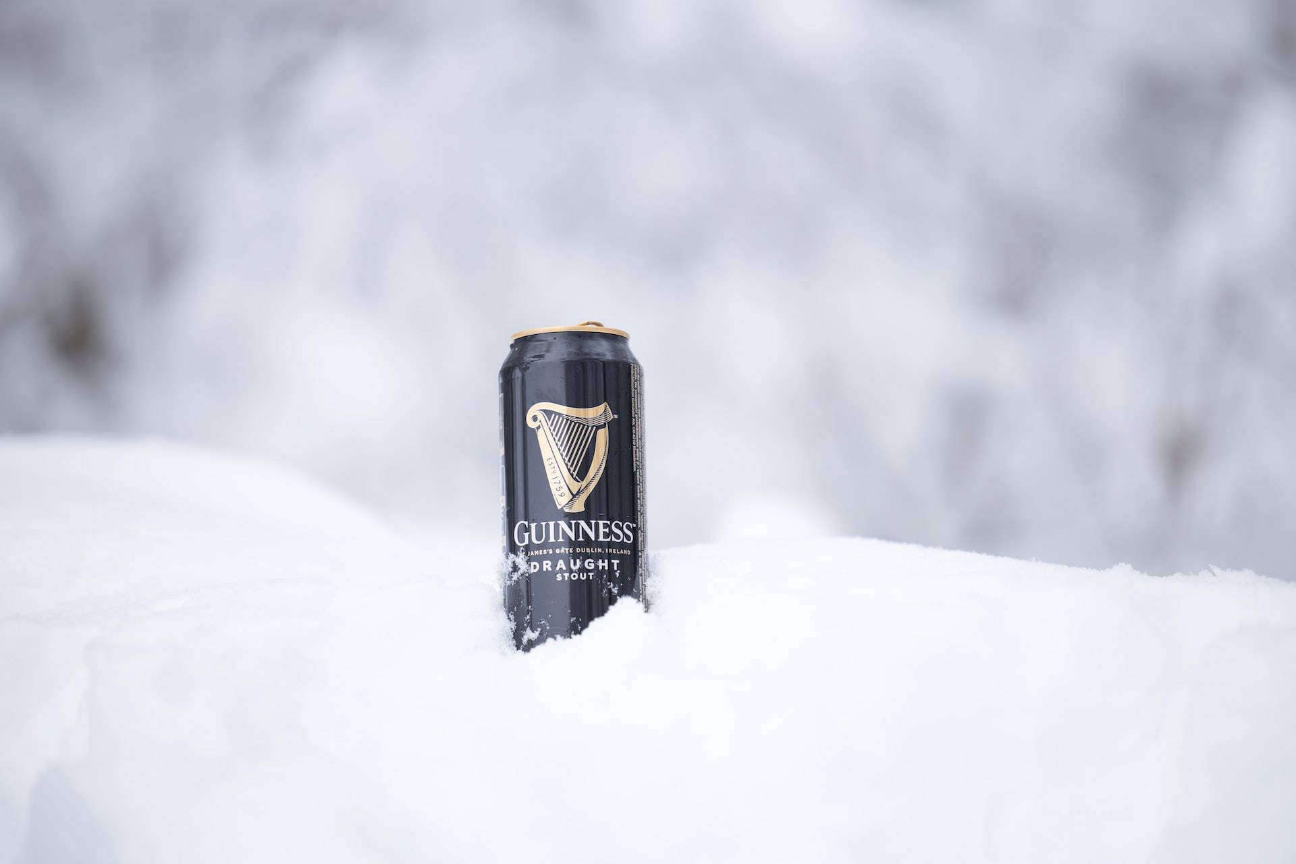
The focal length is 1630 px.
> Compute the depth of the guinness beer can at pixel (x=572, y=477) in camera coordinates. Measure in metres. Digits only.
0.741
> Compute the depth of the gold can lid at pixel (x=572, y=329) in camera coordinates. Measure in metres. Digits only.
0.757
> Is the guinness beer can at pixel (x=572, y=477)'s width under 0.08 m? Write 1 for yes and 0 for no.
1
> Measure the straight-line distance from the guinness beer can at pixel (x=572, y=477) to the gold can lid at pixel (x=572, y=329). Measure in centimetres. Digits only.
7.0
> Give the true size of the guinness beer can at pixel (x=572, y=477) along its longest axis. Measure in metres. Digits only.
0.143
